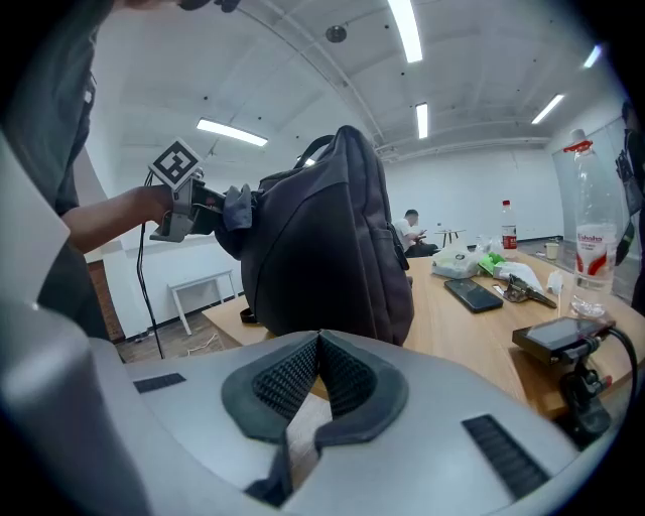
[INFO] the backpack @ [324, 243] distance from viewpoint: 17 cm.
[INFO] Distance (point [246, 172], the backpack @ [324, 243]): 437 cm.
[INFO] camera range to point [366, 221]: 18 cm.
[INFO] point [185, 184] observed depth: 18 cm.
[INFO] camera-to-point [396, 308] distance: 19 cm.
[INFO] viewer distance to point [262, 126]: 242 cm.
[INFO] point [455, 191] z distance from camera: 300 cm.
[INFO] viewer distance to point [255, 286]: 24 cm.
